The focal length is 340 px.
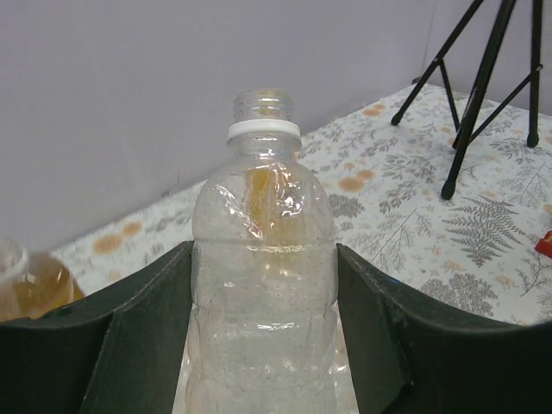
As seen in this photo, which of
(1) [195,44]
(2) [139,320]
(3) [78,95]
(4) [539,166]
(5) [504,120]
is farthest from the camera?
(5) [504,120]

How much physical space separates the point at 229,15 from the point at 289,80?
17.2 centimetres

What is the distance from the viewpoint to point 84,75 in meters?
0.41

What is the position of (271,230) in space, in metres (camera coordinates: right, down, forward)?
(0.001, 0.007, 0.120)

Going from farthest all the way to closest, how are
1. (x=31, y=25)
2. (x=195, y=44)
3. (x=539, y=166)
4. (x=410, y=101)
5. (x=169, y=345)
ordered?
(x=410, y=101) → (x=539, y=166) → (x=195, y=44) → (x=31, y=25) → (x=169, y=345)

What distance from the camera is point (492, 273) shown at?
16.13 inches

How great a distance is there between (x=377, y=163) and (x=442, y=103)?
32.6 cm

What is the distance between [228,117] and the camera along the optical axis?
0.58 m

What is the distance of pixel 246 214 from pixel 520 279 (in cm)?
42.3

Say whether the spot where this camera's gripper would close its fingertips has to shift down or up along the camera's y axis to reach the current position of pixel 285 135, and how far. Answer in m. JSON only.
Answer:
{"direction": "up", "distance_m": 0.047}

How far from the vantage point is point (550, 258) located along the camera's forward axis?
42.3 centimetres

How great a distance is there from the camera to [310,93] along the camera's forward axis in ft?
2.25

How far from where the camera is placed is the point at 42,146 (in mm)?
418

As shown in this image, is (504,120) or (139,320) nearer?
(139,320)

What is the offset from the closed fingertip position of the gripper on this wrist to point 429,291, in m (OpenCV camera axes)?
(0.190, 0.077, 0.246)

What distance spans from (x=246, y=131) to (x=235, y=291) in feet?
0.20

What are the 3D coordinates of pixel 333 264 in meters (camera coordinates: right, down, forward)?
(0.025, 0.021, 0.131)

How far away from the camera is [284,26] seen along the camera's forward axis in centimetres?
57.1

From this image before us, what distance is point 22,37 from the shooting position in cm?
35.9

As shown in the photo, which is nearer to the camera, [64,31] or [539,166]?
[64,31]

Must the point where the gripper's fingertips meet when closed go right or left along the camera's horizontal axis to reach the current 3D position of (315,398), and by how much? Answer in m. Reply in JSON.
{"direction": "right", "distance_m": 0.018}

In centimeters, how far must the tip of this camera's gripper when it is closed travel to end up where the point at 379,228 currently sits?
36.6

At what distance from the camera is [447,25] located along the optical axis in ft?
2.73

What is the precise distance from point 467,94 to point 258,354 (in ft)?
3.05

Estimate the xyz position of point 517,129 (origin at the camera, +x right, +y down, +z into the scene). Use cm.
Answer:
(50.4, -16.3, 67.9)

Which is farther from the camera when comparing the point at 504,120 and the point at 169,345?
the point at 504,120

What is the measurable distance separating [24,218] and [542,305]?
0.64m
